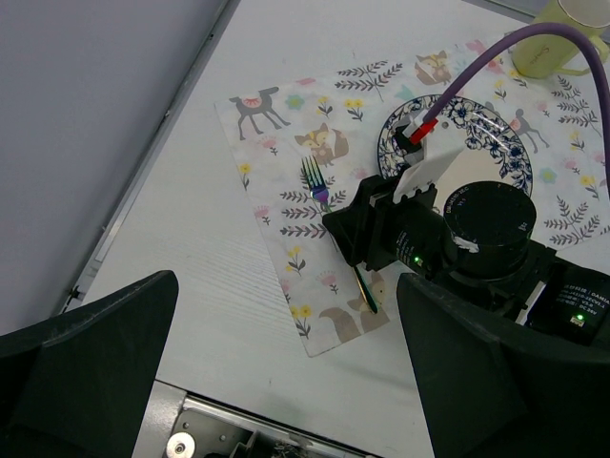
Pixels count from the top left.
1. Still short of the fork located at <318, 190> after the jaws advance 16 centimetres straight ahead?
yes
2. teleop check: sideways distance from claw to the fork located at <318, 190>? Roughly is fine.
right 0.03 metres
